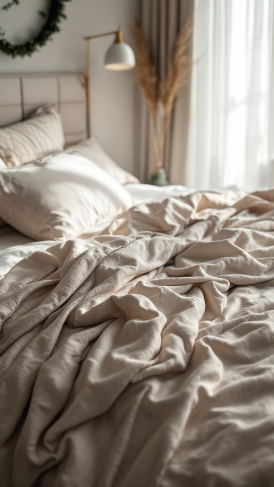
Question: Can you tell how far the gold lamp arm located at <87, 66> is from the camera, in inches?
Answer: 154.0 in

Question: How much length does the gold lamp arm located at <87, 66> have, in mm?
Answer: 530 mm

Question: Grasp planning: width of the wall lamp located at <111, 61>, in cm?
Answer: 25.6 cm

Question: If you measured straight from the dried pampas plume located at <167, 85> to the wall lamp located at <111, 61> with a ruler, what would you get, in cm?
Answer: 60.5 cm

